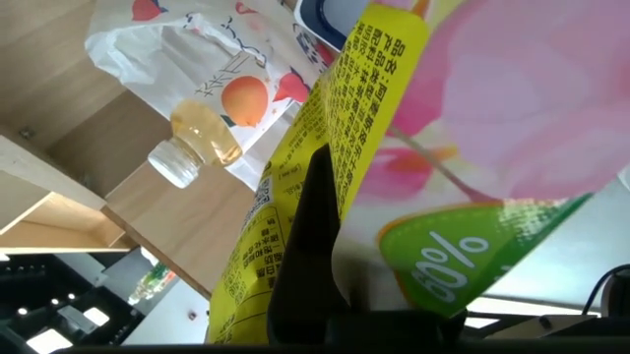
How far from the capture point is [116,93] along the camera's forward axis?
668 mm

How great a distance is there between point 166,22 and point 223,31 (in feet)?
0.155

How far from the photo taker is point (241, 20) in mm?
242

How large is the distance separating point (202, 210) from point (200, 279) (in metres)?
0.150

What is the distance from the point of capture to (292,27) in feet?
0.879

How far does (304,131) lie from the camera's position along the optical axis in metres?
0.124

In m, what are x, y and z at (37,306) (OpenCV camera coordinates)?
(-3.981, 1.865, 4.607)

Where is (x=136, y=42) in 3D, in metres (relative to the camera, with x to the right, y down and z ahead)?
(-0.186, -0.140, 0.334)

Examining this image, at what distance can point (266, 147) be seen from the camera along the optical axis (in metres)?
0.441

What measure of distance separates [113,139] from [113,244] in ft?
3.578

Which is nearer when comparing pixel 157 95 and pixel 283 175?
pixel 283 175

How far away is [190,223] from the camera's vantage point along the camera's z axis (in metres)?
0.715

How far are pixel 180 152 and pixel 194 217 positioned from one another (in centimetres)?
50.1

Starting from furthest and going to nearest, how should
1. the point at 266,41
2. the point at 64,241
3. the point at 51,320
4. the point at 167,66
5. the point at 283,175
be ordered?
the point at 51,320 > the point at 64,241 > the point at 167,66 > the point at 266,41 > the point at 283,175

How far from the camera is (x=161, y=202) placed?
699mm

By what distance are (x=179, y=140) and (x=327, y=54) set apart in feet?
0.492

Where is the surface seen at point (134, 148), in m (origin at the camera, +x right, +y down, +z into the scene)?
(-0.383, -0.059, 0.682)

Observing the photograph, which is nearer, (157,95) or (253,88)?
(253,88)

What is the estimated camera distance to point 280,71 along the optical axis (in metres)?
0.244

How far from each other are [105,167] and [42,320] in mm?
5565

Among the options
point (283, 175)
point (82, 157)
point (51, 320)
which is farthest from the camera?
point (51, 320)

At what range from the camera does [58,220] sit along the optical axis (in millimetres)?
1020

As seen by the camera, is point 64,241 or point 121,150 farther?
point 64,241
